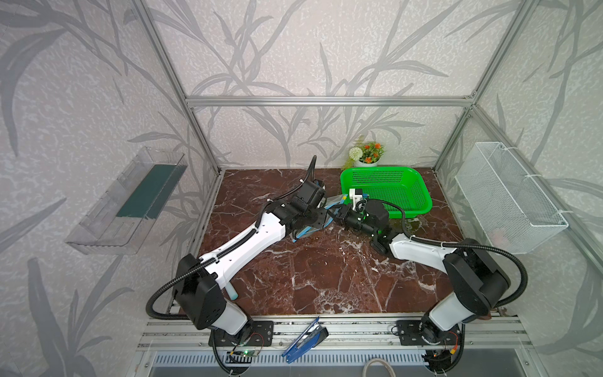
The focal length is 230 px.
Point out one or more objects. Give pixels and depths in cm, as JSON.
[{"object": "white wire basket", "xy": [508, 217], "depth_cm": 79.6}, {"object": "blue clip tool", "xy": [311, 335], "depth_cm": 72.4}, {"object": "small flower pot", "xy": [369, 155], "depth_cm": 109.2}]
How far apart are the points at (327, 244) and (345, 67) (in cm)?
70.2
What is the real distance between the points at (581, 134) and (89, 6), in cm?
129.0
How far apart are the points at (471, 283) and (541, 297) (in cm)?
47.9
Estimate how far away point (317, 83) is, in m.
0.93
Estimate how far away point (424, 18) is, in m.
0.76
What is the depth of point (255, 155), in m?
1.21
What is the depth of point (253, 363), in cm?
70.5
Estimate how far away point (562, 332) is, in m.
0.64
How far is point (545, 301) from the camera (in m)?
0.69
